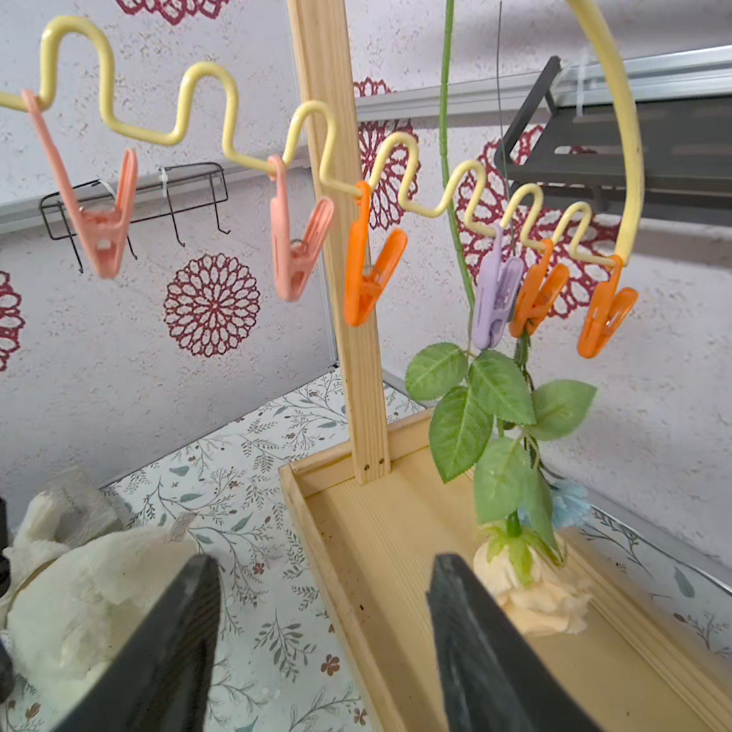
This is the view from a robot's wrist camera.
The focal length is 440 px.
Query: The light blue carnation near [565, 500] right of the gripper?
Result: Yes.
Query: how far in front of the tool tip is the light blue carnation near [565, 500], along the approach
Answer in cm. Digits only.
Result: 16
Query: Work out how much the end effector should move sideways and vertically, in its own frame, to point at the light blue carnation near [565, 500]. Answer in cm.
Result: 17 right; 15 down
